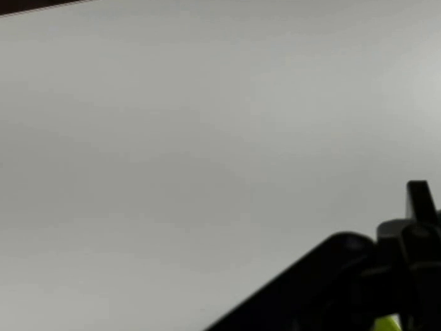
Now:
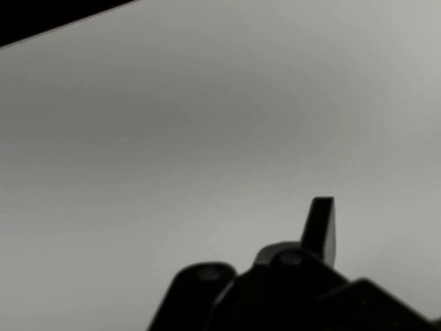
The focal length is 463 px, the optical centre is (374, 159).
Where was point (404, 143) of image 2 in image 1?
[400, 144]
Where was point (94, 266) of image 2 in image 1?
[149, 161]
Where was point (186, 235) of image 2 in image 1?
[212, 161]
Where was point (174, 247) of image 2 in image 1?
[201, 166]
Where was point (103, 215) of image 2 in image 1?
[164, 130]
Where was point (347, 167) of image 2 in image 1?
[345, 149]
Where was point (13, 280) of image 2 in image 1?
[101, 154]
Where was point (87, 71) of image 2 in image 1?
[186, 21]
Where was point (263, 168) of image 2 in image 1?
[281, 131]
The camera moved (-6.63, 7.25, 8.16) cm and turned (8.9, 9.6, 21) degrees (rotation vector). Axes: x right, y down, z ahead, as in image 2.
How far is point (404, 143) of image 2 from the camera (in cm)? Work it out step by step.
In image 1: (400, 144)
Lens distortion: small
With the camera's turn undone = (400, 144) rotated by (-8.9, -9.6, -21) degrees = (330, 221)
Disparity in y = 221 - 143 = 78 px
Pixels from centre = 221 - 159 = 62 px
Depth = (focal length * move down - pixels from centre * move ahead) / disparity = (463 * 7.25 - 62 * 8.16) / 78 = (3356.75 - 505.92) / 78 = 2850.83 / 78 = 36.5 cm
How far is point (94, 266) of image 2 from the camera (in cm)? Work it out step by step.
In image 1: (149, 161)
Lens distortion: small
With the camera's turn undone = (149, 161) rotated by (-8.9, -9.6, -21) degrees = (69, 343)
Disparity in y = 343 - 266 = 77 px
Pixels from centre = 343 - 159 = 184 px
Depth = (focal length * move down - pixels from centre * move ahead) / disparity = (463 * 7.25 - 184 * 8.16) / 77 = (3356.75 - 1501.44) / 77 = 1855.31 / 77 = 24.1 cm
